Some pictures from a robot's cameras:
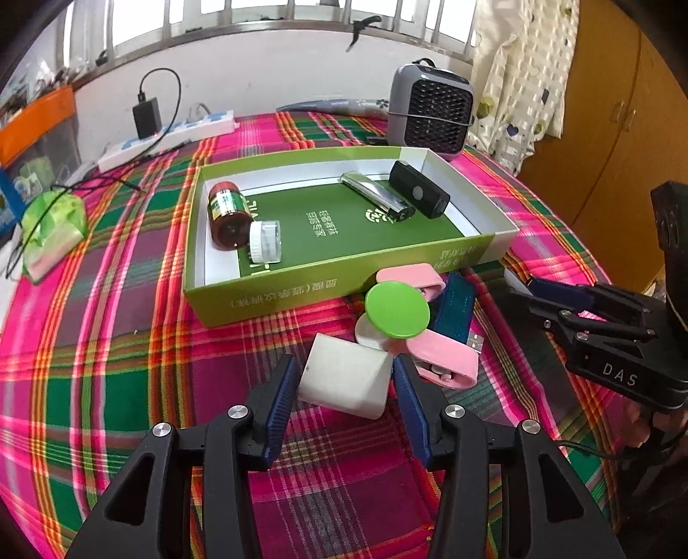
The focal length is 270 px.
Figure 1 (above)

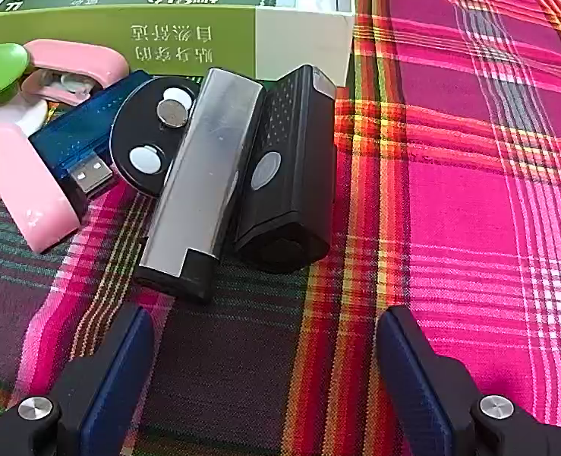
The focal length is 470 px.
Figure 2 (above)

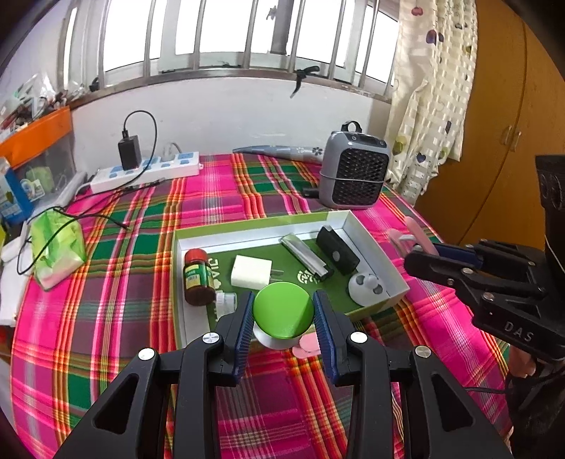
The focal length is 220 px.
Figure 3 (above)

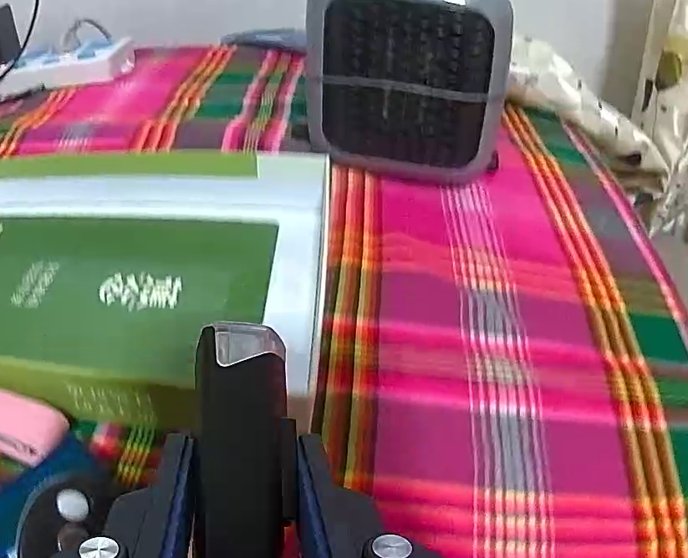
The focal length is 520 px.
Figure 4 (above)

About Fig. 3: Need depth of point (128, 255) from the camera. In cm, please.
Looks like 23.4 centimetres.
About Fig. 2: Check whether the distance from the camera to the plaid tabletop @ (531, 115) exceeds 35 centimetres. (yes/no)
No.
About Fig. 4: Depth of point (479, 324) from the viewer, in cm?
Depth: 23.4 centimetres.
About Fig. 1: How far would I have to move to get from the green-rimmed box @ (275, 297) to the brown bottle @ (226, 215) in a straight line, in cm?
Somewhere around 6.6 centimetres.
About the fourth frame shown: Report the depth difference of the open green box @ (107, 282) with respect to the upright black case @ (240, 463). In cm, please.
Around 12.9 centimetres deeper.
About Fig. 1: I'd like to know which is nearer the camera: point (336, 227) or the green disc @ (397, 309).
The green disc @ (397, 309) is nearer.
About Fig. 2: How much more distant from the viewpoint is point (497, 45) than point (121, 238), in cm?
The gap is 7.5 centimetres.
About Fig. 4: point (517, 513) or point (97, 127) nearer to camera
That's point (517, 513).
